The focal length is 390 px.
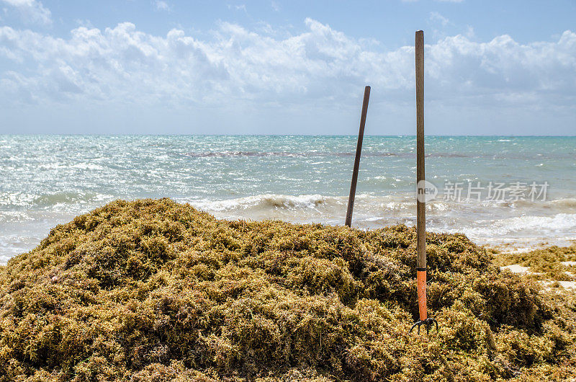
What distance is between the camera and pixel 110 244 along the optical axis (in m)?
4.61

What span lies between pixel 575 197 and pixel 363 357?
17.2 meters

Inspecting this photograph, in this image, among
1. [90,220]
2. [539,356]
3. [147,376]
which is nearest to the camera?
[147,376]

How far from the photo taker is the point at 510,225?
11.6m

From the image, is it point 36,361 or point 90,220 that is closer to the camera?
point 36,361

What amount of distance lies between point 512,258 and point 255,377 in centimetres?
652

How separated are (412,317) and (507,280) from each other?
130 centimetres

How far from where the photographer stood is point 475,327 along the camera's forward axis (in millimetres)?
3945

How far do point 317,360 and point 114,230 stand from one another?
3.16m

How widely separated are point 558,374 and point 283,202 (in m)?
11.9

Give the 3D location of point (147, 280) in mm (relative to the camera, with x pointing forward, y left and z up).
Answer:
(4316, 1562, -992)

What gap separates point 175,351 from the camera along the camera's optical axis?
11.4 feet

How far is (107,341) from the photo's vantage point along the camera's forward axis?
3.41m

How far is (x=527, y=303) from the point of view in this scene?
4.45 m

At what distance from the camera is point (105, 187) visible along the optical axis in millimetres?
18375

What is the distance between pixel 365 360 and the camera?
345cm

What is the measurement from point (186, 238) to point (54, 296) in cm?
165

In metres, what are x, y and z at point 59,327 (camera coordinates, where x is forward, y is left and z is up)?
(3.48, 2.06, -1.23)

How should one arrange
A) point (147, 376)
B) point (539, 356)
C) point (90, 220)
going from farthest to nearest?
point (90, 220)
point (539, 356)
point (147, 376)

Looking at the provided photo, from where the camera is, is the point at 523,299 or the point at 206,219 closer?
the point at 523,299

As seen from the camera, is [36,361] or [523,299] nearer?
[36,361]

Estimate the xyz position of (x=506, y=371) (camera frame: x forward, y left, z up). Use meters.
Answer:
(3.65, -2.06, -1.70)

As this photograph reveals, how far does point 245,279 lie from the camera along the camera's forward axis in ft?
13.6
